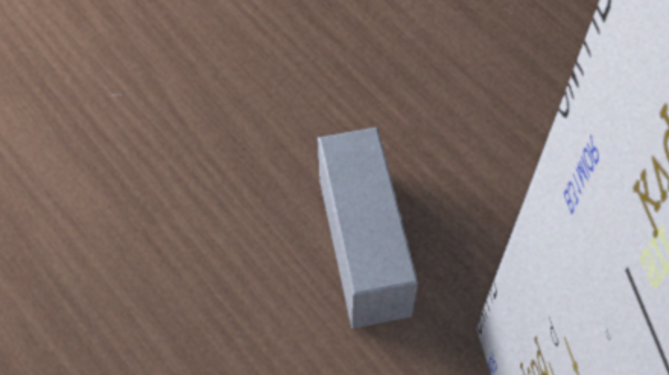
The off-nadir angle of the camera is 26°.
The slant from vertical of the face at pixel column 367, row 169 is 90°.
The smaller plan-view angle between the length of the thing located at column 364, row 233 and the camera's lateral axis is 79°.
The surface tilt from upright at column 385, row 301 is 0°.
